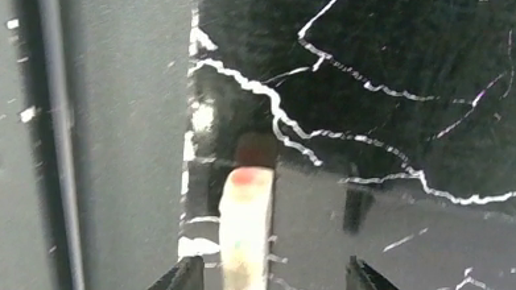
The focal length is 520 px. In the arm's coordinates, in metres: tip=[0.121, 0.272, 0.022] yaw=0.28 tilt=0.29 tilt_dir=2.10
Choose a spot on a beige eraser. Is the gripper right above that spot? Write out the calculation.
Beige eraser: pixel (247, 198)
Spot straight below the gripper: (271, 265)
Error right in the image ≈ -0.005 m
Error up in the image ≈ 0.025 m
Image right, in the arm's axes = (cos(yaw), sin(yaw)) = (cos(0.28), sin(0.28)) = (0.961, 0.276)
Image up, in the arm's axes = (-sin(yaw), cos(yaw)) = (-0.276, 0.961)
Move = error right * image right + error up * image up = -0.005 * (0.961, 0.276) + 0.025 * (-0.276, 0.961) = (-0.012, 0.023) m
New position = tip + move = (0.121, 0.272) + (-0.012, 0.023) = (0.109, 0.295) m
Length of the move = sqrt((-0.012)^2 + 0.023^2) = 0.026 m
Lined up (within 0.02 m)? 0.026 >= 0.02, so no
